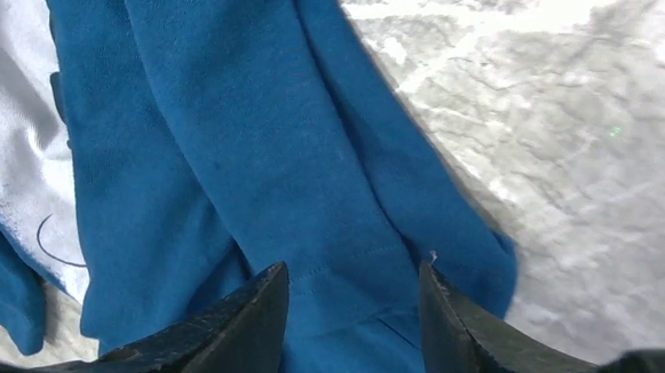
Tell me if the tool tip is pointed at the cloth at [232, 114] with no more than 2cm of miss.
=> no
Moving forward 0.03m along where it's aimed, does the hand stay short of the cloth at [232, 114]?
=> yes
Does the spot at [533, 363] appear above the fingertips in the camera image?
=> no
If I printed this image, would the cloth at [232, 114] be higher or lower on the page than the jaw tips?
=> higher
